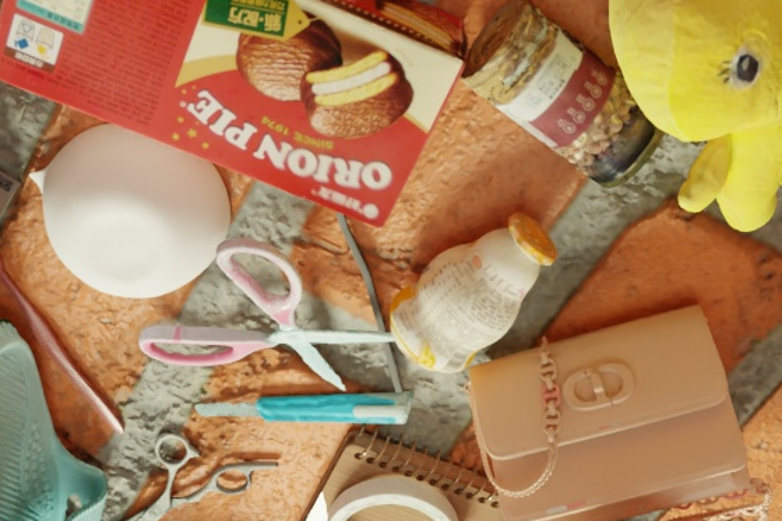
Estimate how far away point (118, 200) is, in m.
0.744
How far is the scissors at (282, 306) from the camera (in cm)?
79.2
